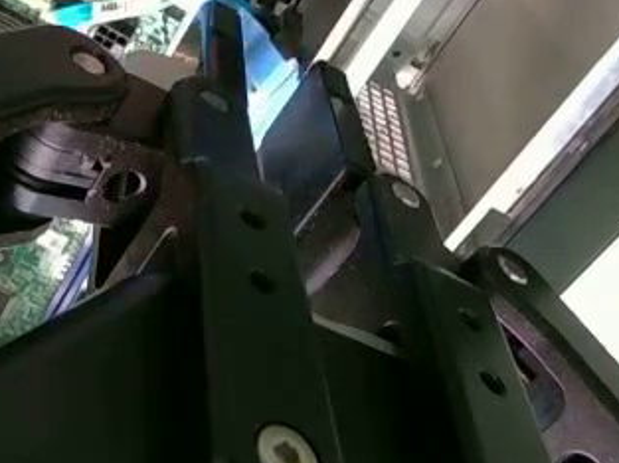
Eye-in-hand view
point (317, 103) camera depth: 0.146 meters
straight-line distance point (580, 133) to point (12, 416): 0.141 meters
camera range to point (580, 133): 0.173 meters
